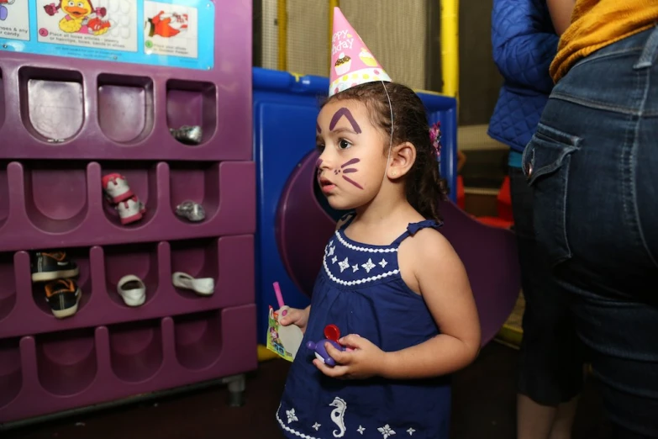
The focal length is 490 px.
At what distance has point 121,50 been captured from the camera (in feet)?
3.62

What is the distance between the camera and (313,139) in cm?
140

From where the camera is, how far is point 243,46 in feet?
4.03

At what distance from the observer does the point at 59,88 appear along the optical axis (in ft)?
3.85

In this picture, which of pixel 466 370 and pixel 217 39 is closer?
pixel 217 39

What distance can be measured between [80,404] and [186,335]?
32cm

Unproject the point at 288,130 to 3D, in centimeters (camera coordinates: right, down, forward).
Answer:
(-11, -25, 136)

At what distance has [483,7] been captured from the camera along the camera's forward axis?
254 cm

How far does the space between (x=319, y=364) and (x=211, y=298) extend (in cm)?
65

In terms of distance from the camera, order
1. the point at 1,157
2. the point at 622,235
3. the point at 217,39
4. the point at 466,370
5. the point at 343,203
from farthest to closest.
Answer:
the point at 466,370, the point at 217,39, the point at 1,157, the point at 343,203, the point at 622,235

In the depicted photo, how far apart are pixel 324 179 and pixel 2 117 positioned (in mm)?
743

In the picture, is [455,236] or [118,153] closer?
[118,153]

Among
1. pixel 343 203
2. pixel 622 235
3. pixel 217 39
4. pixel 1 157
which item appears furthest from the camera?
pixel 217 39

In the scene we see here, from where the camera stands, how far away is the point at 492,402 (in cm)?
132

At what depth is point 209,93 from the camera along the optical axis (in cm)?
127

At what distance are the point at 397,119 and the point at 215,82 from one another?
0.59m

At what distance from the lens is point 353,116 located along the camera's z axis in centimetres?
78

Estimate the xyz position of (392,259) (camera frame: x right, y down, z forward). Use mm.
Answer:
(96, 61, 744)

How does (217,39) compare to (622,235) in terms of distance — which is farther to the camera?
(217,39)

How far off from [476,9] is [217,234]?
2.02 m

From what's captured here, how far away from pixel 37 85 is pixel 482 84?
7.18 ft

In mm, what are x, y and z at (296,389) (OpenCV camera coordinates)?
(-53, 274, 783)

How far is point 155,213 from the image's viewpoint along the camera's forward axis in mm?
1165
